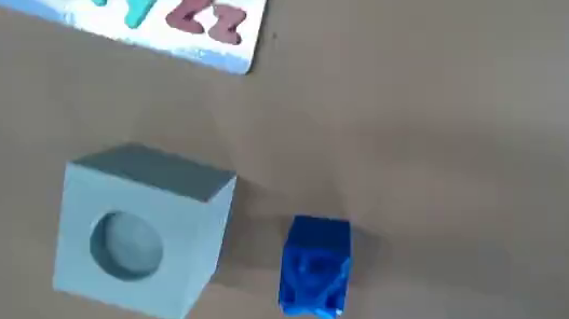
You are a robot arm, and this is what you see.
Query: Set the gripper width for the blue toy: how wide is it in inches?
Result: About 1.8 inches
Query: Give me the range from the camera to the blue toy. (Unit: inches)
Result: About 10.8 inches
